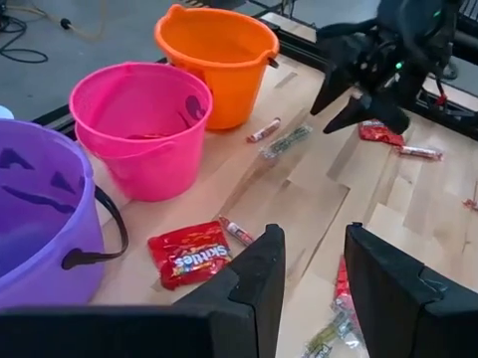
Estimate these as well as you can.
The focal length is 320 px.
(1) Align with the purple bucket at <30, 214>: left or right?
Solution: Left.
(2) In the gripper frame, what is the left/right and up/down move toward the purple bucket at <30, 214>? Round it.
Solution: 27 centimeters to the left, 9 centimeters down.
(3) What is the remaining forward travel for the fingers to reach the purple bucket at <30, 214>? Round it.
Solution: 20 centimeters.
